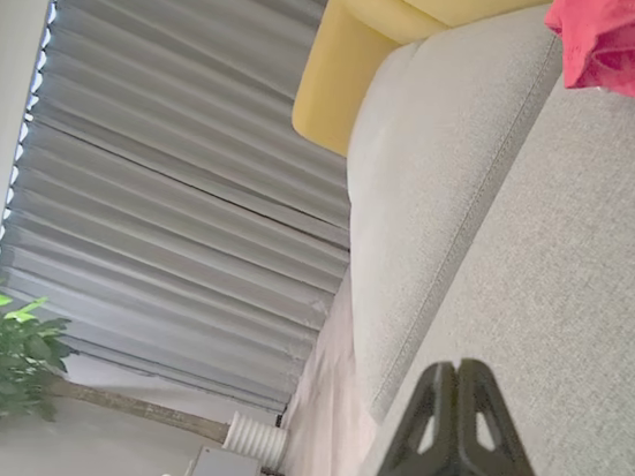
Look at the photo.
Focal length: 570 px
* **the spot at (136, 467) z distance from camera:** 3.36 metres
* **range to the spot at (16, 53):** 3.72 metres
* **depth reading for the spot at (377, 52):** 2.74 metres
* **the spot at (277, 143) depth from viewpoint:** 3.76 metres
